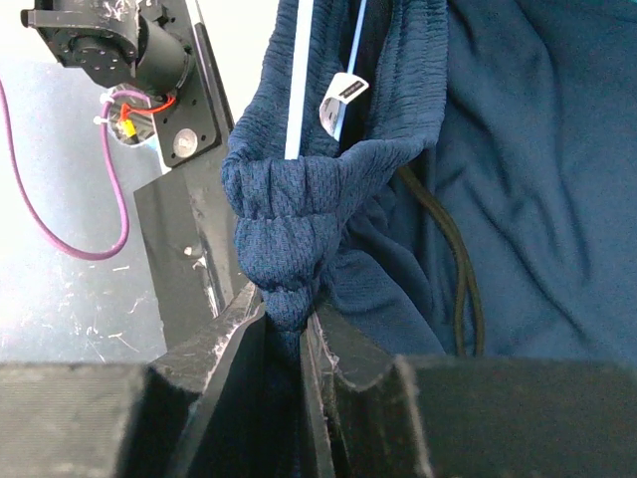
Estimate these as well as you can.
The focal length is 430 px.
checking depth order, point (80, 162) or the bunched navy waistband located at (290, 219) nearer the camera? Answer: bunched navy waistband located at (290, 219)
Give the depth of point (42, 107) relative to the camera. (in millimetres) Digits only. Answer: 532
Which would the camera see as farther away: point (515, 41) or point (36, 98)? Answer: point (36, 98)
